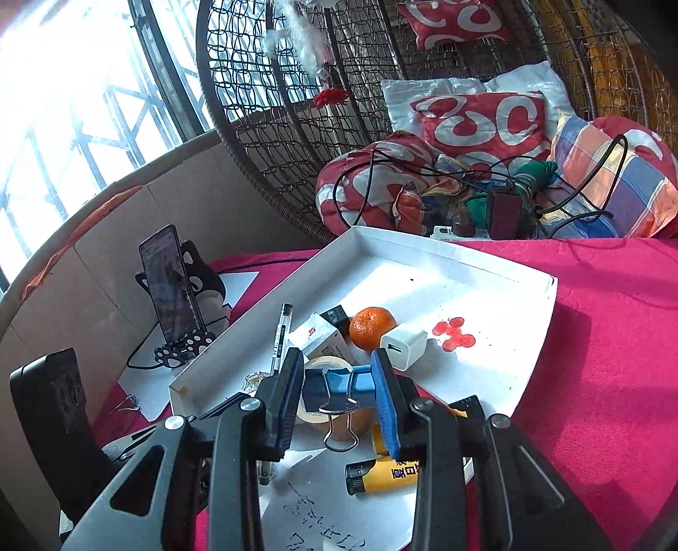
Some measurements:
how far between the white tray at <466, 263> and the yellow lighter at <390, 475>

195mm

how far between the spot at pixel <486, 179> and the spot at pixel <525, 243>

347mm

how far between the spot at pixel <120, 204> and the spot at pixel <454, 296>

561mm

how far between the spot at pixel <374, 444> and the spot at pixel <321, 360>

71mm

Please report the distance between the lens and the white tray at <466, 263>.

229mm

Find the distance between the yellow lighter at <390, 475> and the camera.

132mm

